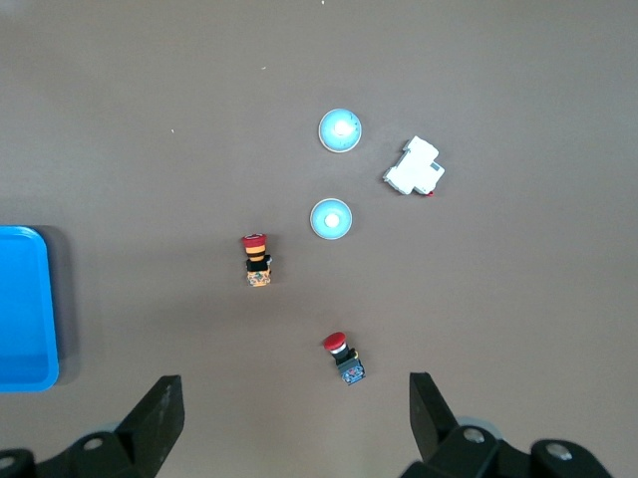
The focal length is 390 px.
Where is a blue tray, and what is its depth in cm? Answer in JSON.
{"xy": [25, 378], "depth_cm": 61.0}
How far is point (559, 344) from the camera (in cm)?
63.7
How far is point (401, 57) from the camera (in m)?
0.573
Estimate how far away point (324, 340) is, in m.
0.631
